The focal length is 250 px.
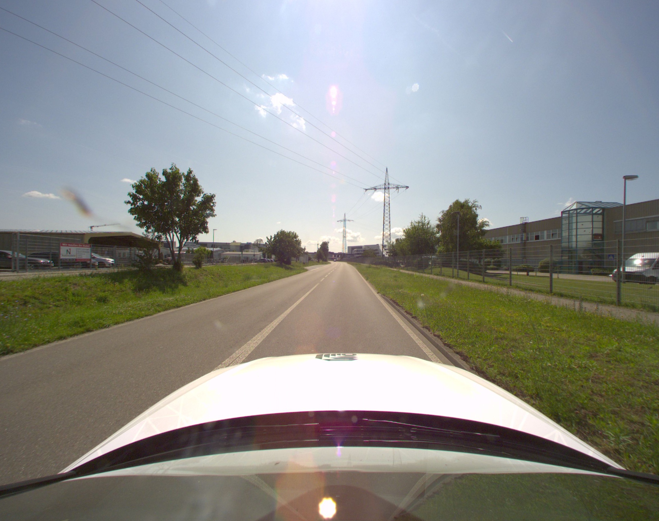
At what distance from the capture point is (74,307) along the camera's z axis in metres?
7.54

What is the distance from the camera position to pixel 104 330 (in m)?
5.67

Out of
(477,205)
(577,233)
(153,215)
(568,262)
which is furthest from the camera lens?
(577,233)

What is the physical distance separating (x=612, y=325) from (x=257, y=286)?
14.1 metres

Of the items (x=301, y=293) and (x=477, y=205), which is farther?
(x=477, y=205)

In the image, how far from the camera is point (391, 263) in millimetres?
45180

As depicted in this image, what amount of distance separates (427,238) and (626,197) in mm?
19983

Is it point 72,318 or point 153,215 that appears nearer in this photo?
point 72,318

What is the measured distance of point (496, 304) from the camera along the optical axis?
283 inches

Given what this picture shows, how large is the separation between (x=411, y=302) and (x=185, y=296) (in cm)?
834

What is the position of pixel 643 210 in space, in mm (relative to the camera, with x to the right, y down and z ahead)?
(43076, -6706, 33773)

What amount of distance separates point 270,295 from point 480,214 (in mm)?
29065

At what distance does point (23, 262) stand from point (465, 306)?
2549cm

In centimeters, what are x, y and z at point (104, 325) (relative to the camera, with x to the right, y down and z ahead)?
(-522, 148, 592)

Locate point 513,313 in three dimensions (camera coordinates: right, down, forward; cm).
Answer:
(476, 134, 643)

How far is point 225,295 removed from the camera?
1109cm

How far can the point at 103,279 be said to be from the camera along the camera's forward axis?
10.4 metres

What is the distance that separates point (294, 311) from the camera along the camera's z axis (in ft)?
24.5

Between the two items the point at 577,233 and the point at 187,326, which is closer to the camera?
the point at 187,326

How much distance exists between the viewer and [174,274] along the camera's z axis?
14.4 metres

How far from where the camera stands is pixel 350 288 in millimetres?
13347

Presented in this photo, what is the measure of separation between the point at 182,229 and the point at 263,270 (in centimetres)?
1288

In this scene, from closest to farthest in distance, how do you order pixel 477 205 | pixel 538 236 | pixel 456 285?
pixel 456 285 → pixel 477 205 → pixel 538 236
